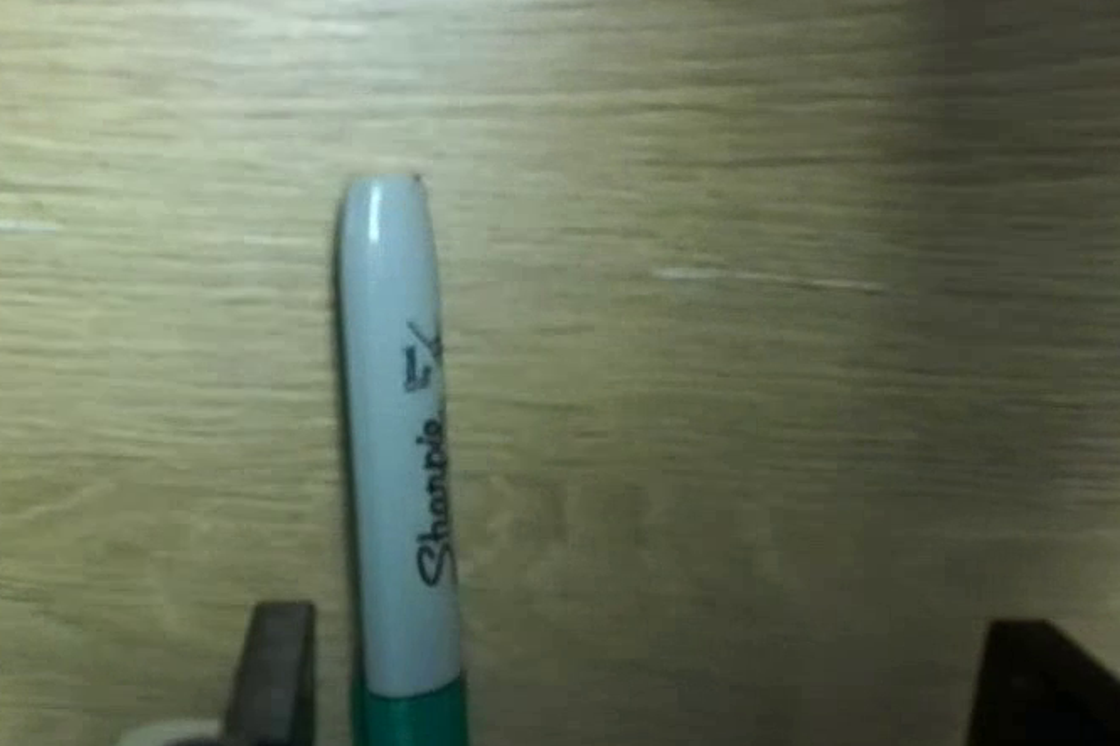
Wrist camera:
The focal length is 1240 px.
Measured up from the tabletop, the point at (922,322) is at 0.0 centimeters.
